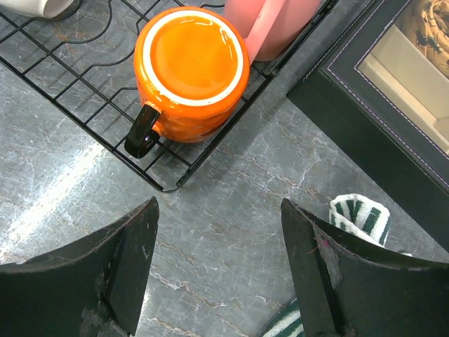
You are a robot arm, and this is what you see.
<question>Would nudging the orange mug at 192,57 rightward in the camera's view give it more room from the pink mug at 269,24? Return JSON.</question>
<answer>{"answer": "no"}</answer>
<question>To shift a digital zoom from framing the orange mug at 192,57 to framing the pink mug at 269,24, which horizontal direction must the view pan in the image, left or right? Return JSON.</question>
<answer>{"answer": "right"}</answer>
